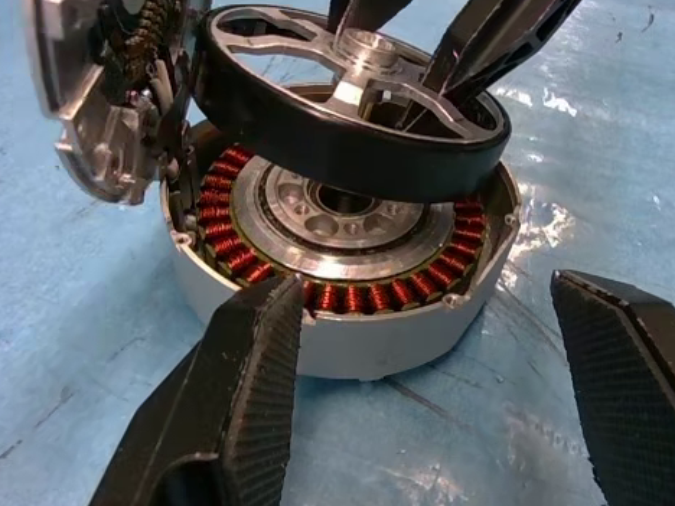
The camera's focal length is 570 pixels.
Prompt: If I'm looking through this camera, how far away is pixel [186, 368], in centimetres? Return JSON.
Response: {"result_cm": 7.3}

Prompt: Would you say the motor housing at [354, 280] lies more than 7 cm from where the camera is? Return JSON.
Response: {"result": true}

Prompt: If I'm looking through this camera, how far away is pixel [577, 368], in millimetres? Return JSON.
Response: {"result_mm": 95}

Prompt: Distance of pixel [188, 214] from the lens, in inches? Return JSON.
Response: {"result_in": 5.4}

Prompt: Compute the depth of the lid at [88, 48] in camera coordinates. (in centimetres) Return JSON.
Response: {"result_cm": 8.9}

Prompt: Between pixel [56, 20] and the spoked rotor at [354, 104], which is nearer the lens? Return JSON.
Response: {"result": "pixel [56, 20]"}

